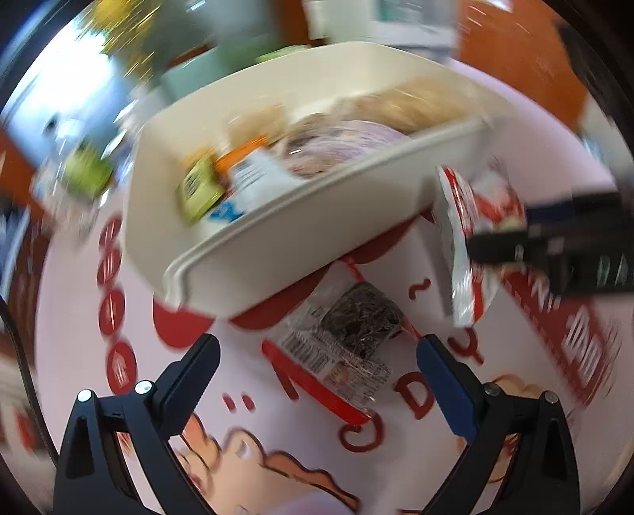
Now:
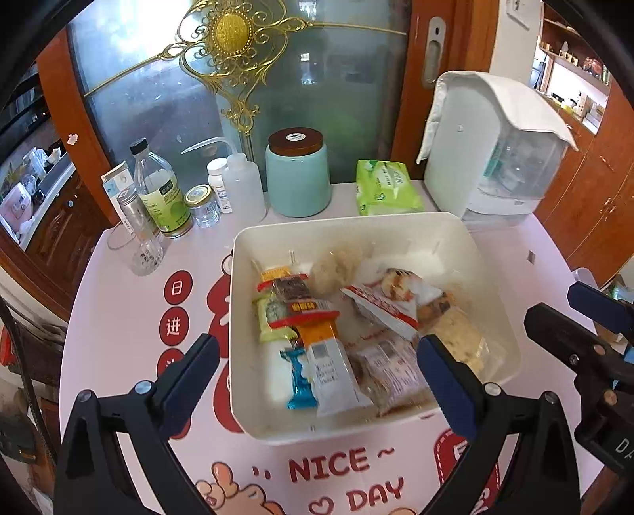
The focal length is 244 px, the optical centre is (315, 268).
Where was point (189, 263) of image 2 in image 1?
[118, 207]
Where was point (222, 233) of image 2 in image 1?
hidden
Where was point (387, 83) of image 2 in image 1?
out of view
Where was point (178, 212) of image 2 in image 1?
[98, 170]
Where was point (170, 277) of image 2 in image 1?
[103, 230]
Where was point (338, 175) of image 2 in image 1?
hidden
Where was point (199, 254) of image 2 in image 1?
[126, 195]
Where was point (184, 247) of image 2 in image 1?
[113, 200]
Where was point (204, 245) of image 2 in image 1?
hidden
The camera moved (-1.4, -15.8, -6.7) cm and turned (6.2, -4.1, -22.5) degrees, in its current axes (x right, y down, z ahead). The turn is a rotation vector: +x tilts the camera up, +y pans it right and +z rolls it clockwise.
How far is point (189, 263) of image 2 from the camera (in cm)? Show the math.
Same point in image 1: (118, 207)
Lens distortion: too large to triangulate
Depth by eye ≈ 37.5 cm
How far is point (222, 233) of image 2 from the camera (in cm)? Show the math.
Same point in image 1: hidden, so can't triangulate
Depth by eye ≈ 41.2 cm
